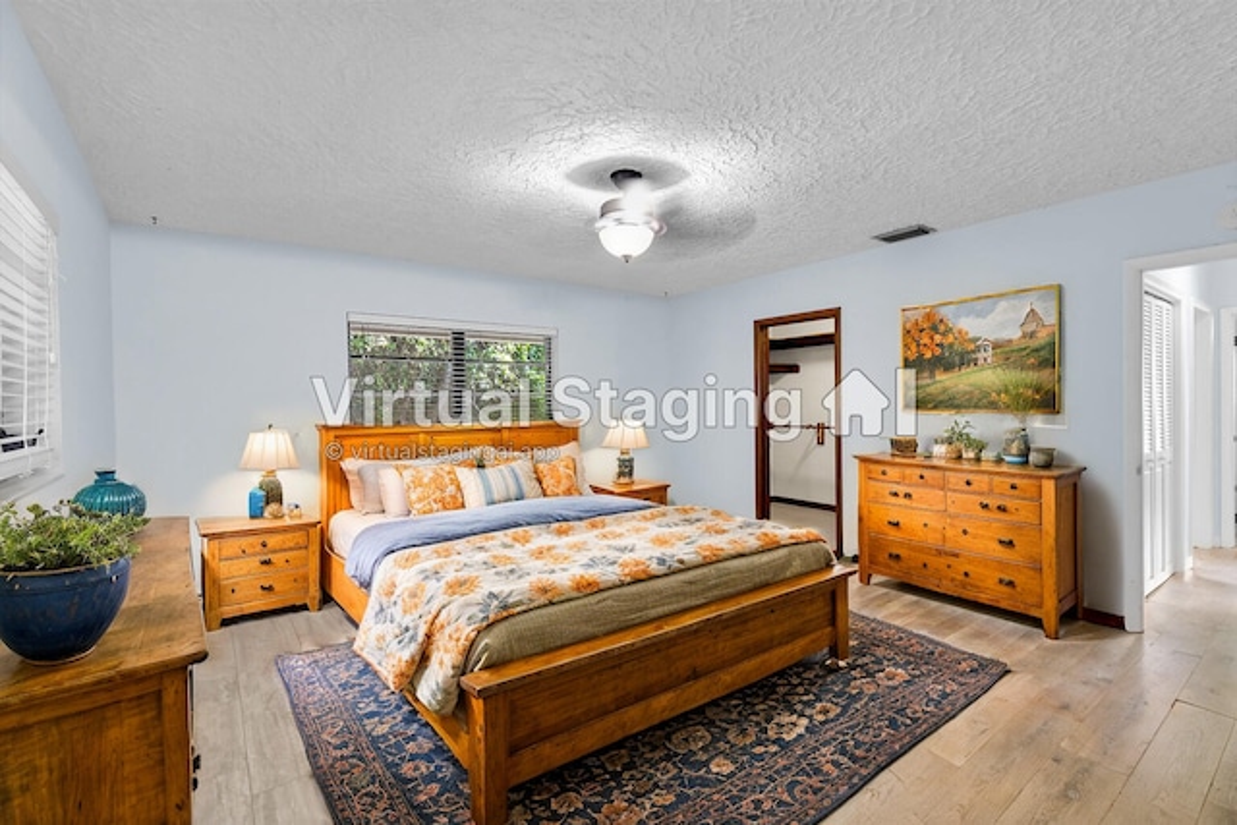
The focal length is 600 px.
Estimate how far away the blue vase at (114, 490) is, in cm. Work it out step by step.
Edges: (72, 497), (146, 508)
Real size ≈ 31.0 cm
Apparent size = √((146 - 72)² + (508 - 497)²) = 75 px
Depth = focal length · real size / apparent size = 600 · 31.0 / 75 = 248.0 cm
